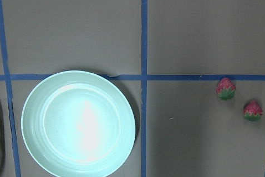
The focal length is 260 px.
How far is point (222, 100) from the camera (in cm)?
44.1
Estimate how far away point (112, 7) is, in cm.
42.4
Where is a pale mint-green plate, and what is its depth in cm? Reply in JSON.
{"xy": [78, 125], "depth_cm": 46.1}
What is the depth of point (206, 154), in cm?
48.5
